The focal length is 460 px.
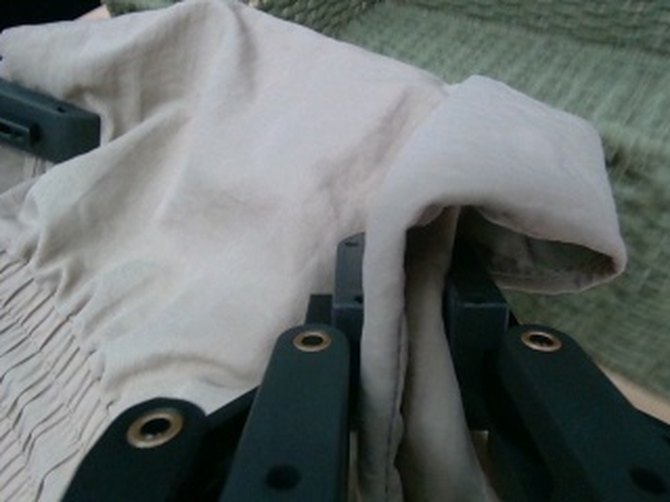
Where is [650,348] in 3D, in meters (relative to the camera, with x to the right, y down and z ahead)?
(0.143, 0.044, 0.199)

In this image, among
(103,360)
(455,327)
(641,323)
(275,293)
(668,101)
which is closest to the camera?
(455,327)

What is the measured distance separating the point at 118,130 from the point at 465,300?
0.155 m

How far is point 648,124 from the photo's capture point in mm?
283

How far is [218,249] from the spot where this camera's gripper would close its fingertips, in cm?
5.9

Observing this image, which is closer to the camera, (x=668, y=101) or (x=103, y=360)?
(x=103, y=360)

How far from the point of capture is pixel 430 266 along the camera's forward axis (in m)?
0.089

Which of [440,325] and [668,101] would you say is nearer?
[440,325]

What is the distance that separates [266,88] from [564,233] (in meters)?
0.114

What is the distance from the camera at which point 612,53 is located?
0.334 m

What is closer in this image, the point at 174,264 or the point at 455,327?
the point at 455,327

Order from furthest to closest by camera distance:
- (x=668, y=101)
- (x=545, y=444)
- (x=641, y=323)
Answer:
(x=668, y=101) → (x=641, y=323) → (x=545, y=444)

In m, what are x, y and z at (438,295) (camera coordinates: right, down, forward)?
(0.020, 0.009, 0.086)

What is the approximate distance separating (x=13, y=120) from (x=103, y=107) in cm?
3.4

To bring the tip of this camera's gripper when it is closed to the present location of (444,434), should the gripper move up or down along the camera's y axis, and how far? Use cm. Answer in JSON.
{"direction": "down", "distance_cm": 2.3}

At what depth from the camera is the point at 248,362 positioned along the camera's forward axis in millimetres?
109

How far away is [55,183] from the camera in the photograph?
6.71 inches

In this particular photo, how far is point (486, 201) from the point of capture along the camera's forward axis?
8.1 cm

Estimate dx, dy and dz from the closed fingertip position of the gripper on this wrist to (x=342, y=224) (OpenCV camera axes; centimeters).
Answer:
(-1.2, -1.5, 0.9)

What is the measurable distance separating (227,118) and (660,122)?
281 millimetres

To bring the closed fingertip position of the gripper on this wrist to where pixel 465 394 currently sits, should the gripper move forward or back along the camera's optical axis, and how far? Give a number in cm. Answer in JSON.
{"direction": "back", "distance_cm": 3.2}

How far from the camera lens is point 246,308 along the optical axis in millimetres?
122

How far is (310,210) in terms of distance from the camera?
0.123 metres

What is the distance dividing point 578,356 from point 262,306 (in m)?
0.077

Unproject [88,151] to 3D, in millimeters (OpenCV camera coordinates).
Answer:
(-94, -38, 177)

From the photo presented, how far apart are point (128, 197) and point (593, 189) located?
0.151 m

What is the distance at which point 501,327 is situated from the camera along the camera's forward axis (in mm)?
76
